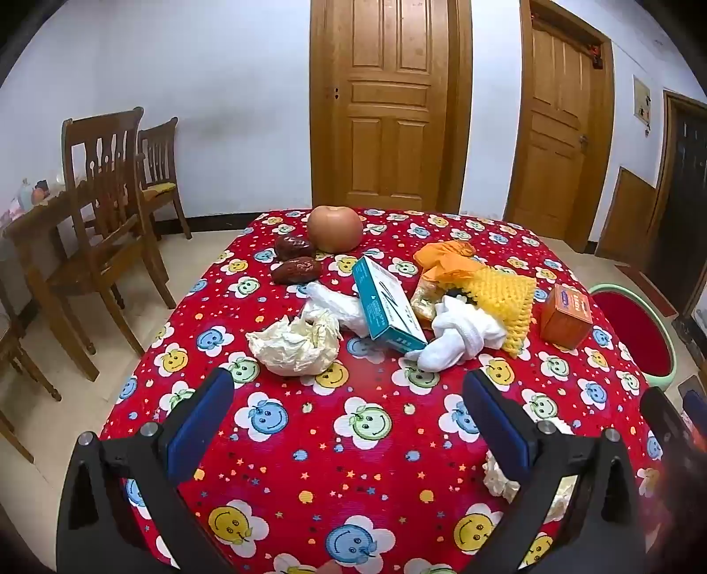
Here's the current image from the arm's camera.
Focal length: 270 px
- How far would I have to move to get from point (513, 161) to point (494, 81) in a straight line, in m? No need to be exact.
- 0.56 m
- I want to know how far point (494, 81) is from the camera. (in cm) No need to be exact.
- 111 cm
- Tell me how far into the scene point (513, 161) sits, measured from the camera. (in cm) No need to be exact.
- 142 cm
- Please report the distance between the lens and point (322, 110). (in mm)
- 1428 mm
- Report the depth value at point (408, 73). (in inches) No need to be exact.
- 52 in
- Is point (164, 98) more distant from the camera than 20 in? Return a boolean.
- true
